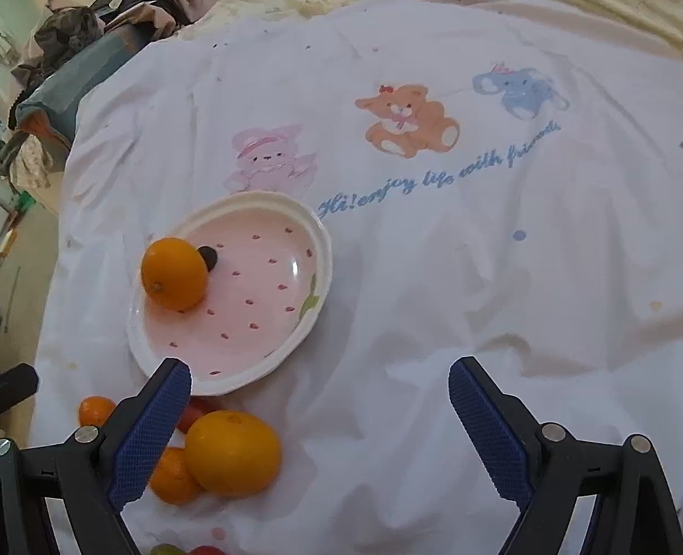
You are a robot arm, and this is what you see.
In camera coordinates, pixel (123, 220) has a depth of 359 mm.
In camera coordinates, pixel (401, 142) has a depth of 337 mm.
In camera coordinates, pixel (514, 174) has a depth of 282 mm.
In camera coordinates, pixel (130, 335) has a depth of 261 mm.
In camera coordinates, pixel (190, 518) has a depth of 182 mm.
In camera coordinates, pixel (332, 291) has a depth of 264 mm.
